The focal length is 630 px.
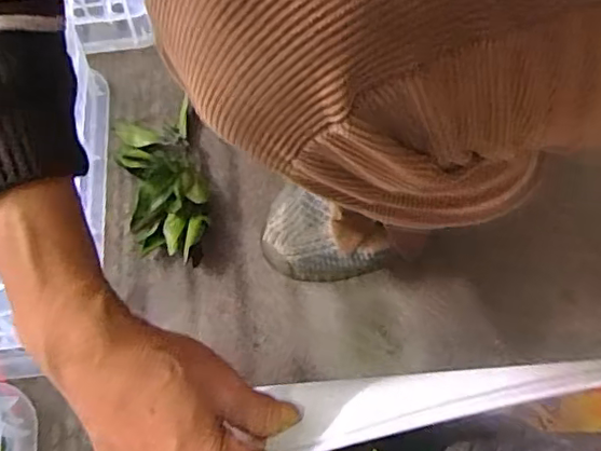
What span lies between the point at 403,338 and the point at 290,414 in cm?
17.3

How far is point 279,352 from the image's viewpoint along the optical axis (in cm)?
47.6

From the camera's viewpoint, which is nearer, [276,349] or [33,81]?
[33,81]

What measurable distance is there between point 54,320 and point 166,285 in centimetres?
24.6

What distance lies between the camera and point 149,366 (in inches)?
10.45

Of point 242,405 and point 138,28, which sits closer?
point 242,405

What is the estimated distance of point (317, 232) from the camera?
485 millimetres

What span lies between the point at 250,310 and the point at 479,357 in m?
0.18

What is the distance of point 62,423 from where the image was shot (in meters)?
0.43

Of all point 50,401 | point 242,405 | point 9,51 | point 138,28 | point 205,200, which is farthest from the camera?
point 138,28

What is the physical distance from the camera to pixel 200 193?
1.712 ft

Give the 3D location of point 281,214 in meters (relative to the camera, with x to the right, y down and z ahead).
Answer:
(-0.016, -0.009, 0.505)

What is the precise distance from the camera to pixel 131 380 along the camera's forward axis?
0.861 feet

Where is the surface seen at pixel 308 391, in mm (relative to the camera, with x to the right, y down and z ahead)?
(4, 95, 358)

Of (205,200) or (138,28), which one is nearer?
(205,200)

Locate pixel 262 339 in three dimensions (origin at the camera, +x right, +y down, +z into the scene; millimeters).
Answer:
(-29, 87, 480)

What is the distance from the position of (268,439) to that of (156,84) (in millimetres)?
399

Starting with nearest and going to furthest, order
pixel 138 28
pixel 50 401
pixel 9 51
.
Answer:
pixel 9 51
pixel 50 401
pixel 138 28

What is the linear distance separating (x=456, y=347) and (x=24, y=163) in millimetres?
336

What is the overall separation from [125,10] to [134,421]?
0.45 meters

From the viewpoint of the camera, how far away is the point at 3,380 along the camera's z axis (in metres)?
0.45

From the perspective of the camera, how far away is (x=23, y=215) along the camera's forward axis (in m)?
0.25

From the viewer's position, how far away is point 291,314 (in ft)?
1.61
